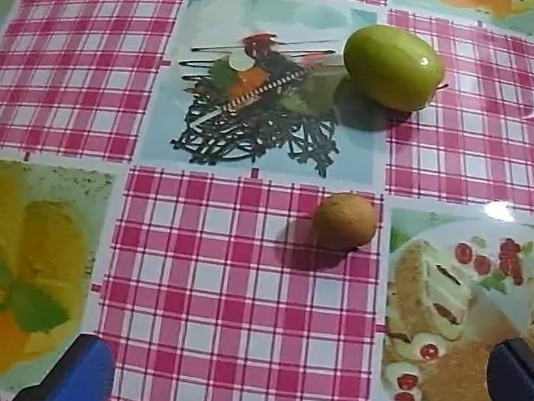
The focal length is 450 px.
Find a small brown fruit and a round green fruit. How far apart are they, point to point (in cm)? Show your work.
Small brown fruit: at (344, 221), depth ≈ 17.8 cm
Round green fruit: at (392, 67), depth ≈ 19.6 cm
Gap across the image ≈ 7.3 cm
Depth gap = 19.6 - 17.8 = 1.8 cm
Straight-line distance = √(gap across the image² + depth gap²) = √(7.3² + 1.8²) = 7.5 cm
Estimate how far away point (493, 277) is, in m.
0.20
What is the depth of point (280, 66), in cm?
23.0
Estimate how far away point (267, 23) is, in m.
0.24
